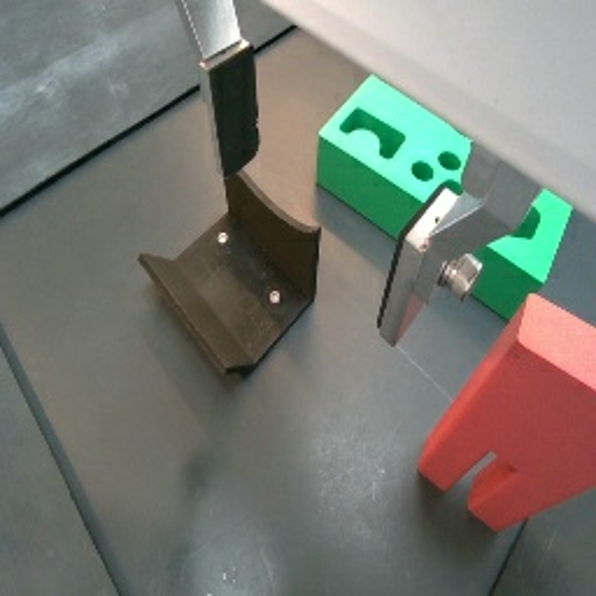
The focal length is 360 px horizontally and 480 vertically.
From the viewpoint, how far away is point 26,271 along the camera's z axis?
0.357m

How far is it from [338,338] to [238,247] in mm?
120

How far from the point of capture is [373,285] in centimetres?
35.1

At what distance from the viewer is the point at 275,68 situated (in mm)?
510

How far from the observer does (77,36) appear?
16.37 inches

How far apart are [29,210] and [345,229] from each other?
13.55 inches

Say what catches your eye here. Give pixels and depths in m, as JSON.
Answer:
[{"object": "red block", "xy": [518, 408], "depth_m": 0.175}]

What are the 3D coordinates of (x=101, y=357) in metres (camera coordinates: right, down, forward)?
(-0.166, 0.039, 0.316)

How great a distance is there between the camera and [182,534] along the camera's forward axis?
25.7 cm

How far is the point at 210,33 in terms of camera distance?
0.134 m

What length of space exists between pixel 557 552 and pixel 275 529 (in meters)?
0.184

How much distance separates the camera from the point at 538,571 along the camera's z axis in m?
0.229

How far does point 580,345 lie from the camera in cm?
15.2

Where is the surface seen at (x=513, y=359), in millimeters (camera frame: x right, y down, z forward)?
(99, 21, 160)

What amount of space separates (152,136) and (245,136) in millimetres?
338

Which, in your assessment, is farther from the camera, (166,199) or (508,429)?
(166,199)

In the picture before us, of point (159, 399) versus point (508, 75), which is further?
point (159, 399)

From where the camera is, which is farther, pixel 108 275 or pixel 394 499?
pixel 108 275
